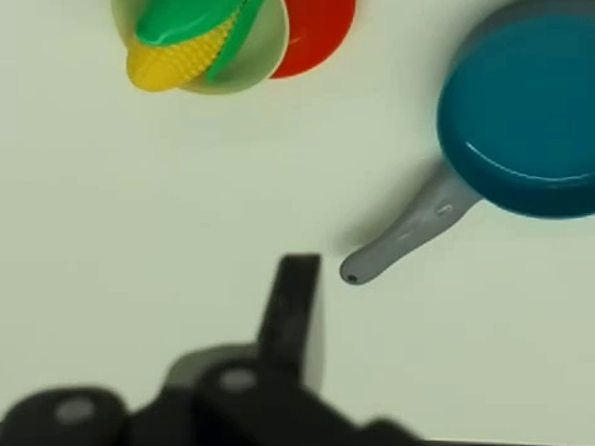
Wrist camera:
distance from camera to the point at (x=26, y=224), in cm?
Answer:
56.7 centimeters
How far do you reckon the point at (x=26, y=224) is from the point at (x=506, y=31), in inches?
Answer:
12.2 inches
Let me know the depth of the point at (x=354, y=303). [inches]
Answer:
22.1 inches
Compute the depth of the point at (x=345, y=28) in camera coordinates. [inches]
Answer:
17.1 inches
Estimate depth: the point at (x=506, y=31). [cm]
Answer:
40.8 centimeters
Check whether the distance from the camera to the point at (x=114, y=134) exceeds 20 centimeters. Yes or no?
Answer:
yes
